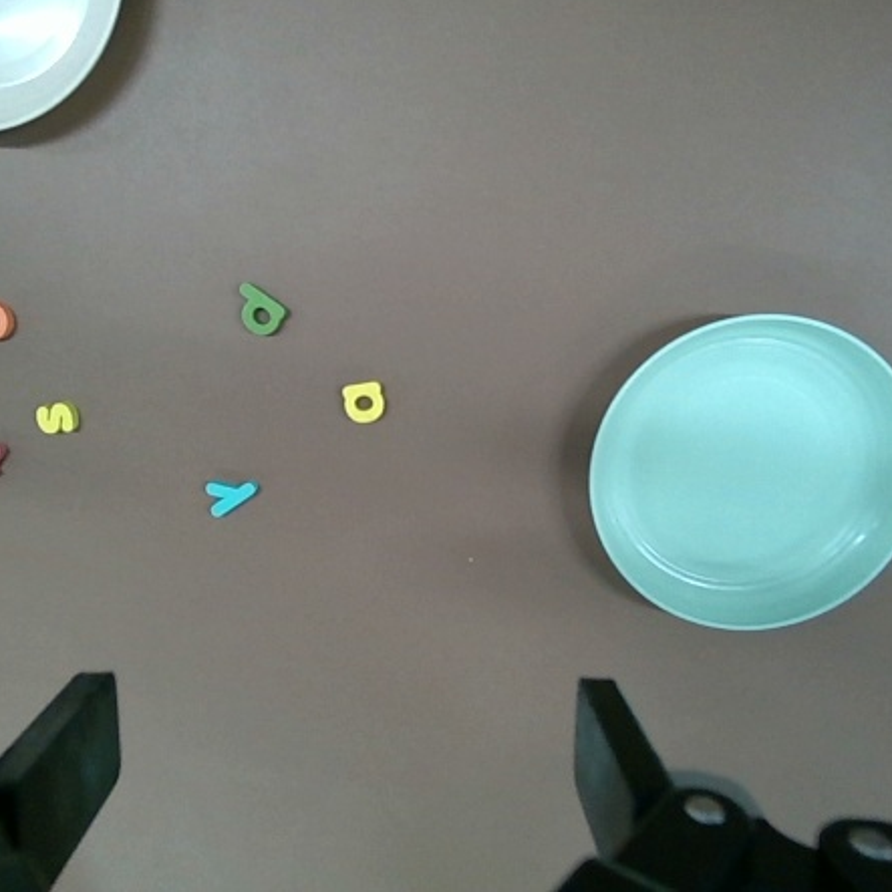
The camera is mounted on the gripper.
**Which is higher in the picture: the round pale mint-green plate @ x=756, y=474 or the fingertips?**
The round pale mint-green plate @ x=756, y=474 is higher in the picture.

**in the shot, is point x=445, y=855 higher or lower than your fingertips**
Point x=445, y=855 is lower in the shot.

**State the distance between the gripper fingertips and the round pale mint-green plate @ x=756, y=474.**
Distance from the claw tips to the round pale mint-green plate is estimated at 397 millimetres.

